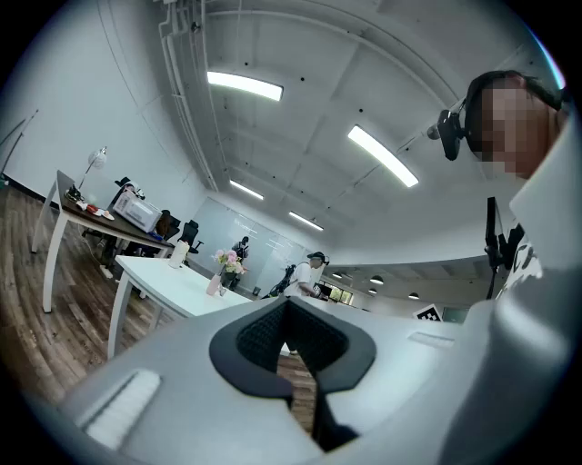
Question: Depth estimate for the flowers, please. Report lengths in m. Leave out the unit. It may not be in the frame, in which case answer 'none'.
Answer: 0.74

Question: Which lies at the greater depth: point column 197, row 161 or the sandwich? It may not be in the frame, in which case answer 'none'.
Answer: none

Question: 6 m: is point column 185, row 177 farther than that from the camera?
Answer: No.

